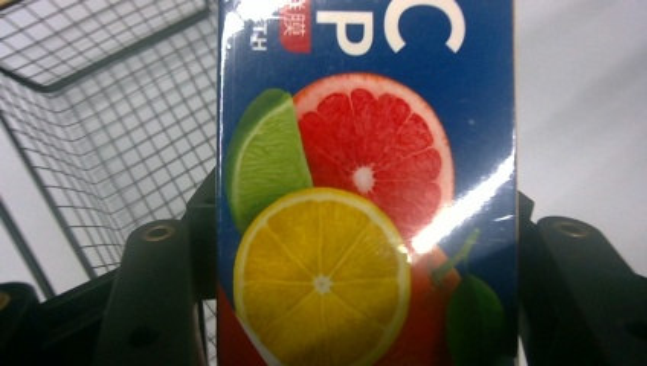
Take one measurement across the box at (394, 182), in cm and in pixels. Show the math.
Real size: about 6.2 cm
Endpoints: (218, 182), (515, 182)
Size in pixels = 515 - 218 = 297 px
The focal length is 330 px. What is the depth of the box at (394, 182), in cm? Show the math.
Depth = focal length * real size / size in pixels = 330 * 6.2 / 297 = 6.9 cm
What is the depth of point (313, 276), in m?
0.07
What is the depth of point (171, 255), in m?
0.07
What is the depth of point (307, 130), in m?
0.07
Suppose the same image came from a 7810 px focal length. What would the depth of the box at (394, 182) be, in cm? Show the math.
Depth = focal length * real size / size in pixels = 7810 * 6.2 / 297 = 163.0 cm
